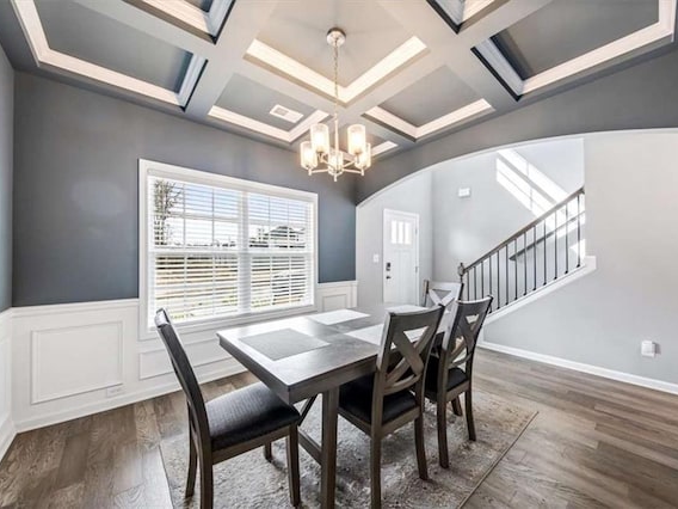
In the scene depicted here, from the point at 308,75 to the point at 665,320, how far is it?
4.06m

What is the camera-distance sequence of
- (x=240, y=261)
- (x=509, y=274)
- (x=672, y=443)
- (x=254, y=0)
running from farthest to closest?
(x=509, y=274), (x=240, y=261), (x=672, y=443), (x=254, y=0)

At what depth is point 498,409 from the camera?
8.13ft

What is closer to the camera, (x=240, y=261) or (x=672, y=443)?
(x=672, y=443)

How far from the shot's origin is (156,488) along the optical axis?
169cm

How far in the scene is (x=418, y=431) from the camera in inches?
67.0

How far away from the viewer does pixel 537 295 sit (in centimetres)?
361

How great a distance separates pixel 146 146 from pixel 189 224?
30.7 inches

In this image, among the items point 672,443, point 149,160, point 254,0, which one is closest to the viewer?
point 254,0

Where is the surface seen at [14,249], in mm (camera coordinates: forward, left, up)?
(2200, 2346, 41)

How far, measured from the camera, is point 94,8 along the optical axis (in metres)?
1.66

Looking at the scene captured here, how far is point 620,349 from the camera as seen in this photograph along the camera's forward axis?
3038 millimetres

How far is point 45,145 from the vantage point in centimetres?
232

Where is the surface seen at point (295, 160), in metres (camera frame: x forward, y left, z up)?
(3.78, 0.55, 1.20)

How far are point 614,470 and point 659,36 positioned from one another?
8.97ft

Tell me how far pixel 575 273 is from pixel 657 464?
204cm

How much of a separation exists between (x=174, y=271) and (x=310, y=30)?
2.38 m

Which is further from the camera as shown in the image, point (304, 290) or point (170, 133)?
point (304, 290)

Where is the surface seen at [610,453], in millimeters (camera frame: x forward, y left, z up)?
(1914, -1812, -1322)

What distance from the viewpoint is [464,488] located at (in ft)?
5.38

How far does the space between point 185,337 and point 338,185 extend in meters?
2.70

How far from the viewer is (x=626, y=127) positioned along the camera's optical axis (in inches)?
82.9

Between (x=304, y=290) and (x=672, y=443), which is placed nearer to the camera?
(x=672, y=443)
